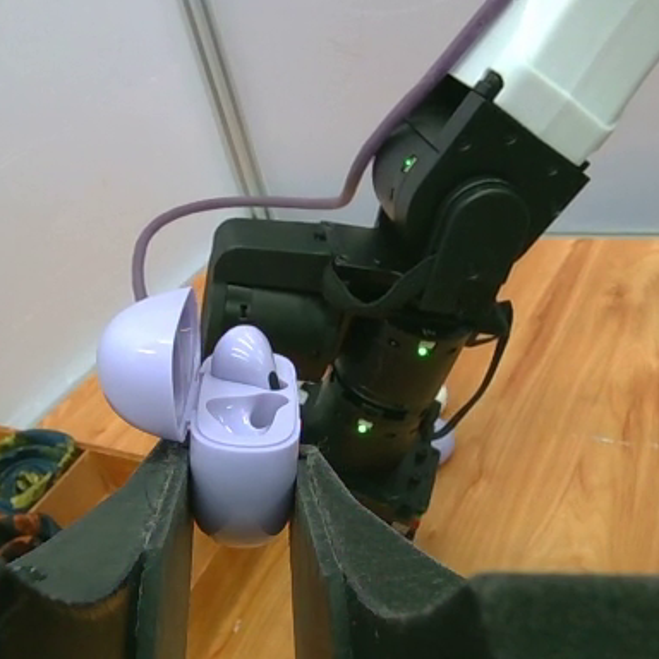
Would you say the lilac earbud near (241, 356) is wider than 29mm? Nope.
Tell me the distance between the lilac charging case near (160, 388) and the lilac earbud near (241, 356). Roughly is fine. About 26mm, straight-line.
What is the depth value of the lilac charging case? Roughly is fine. About 116mm.
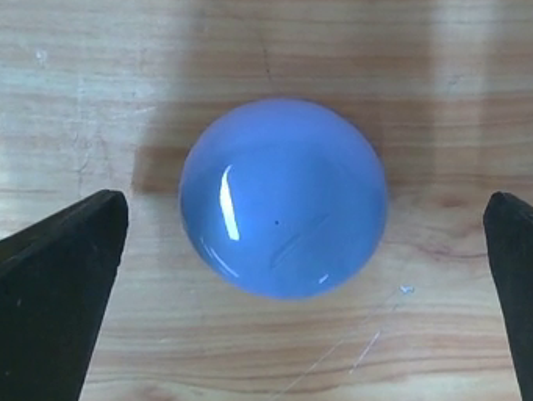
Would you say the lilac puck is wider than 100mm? Nope.
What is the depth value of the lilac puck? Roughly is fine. About 134mm.
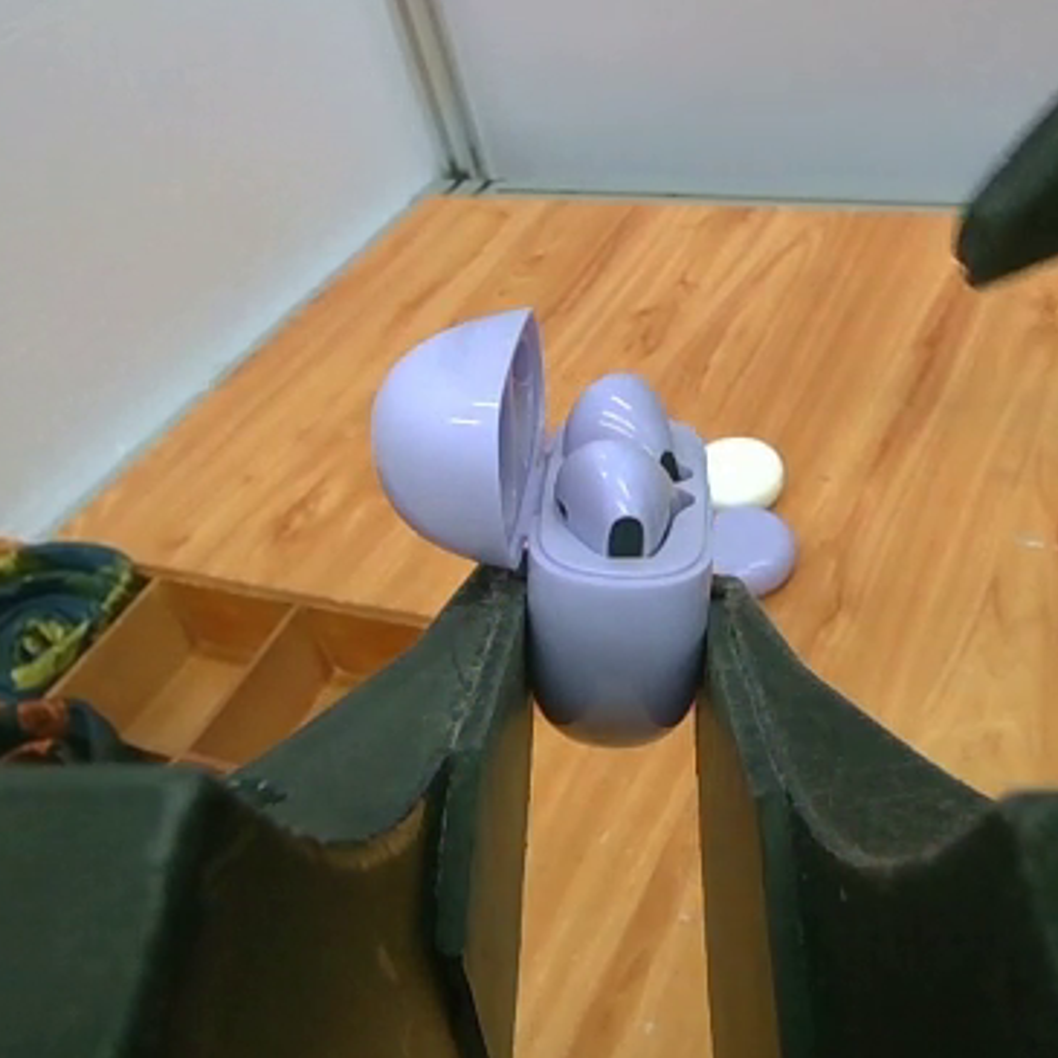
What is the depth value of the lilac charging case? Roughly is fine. About 116mm.
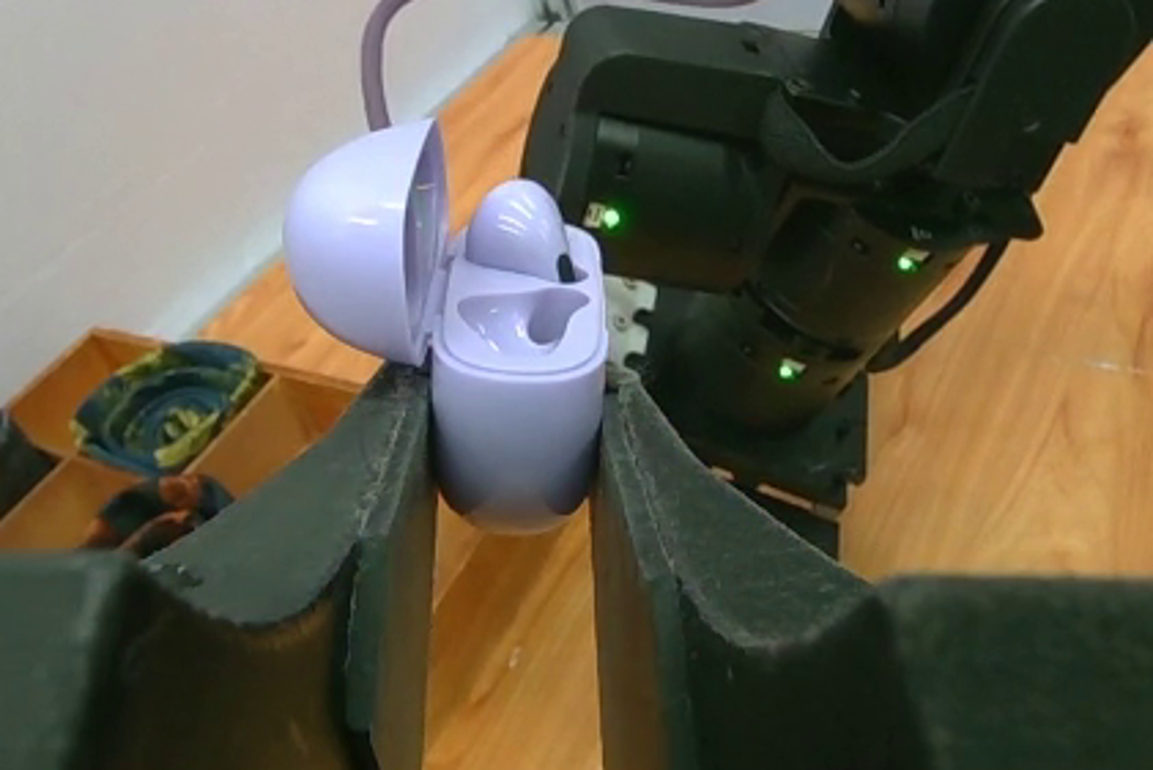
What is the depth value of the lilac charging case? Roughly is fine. About 116mm.
